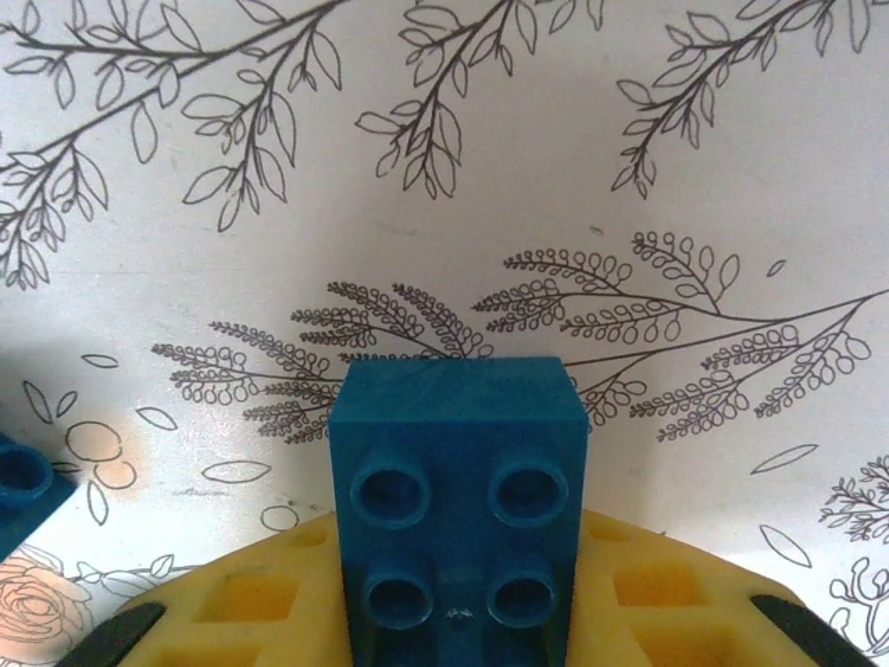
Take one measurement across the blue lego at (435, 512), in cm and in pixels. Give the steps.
Actual size ≈ 3.2 cm
Endpoints: (336, 512), (579, 512)
Apparent size = 579 - 336 = 243 px
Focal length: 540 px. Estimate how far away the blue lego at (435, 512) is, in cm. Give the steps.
Distance = focal length × actual size / apparent size = 540 × 3.2 / 243 = 7.1 cm
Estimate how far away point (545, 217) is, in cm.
7.5
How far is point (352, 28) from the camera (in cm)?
6.7
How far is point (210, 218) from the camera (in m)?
0.075
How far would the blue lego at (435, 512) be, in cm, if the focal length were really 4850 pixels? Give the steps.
Distance = focal length × actual size / apparent size = 4850 × 3.2 / 243 = 63.9 cm
